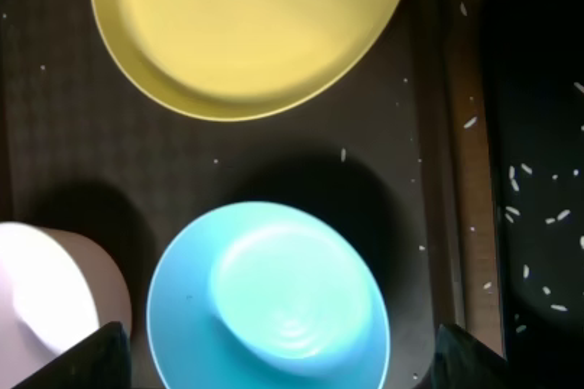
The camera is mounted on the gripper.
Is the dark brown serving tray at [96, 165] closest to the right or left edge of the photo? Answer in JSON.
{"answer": "left"}

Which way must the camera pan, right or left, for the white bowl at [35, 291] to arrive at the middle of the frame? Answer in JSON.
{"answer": "left"}

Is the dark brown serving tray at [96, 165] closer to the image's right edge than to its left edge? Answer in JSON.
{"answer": "no"}

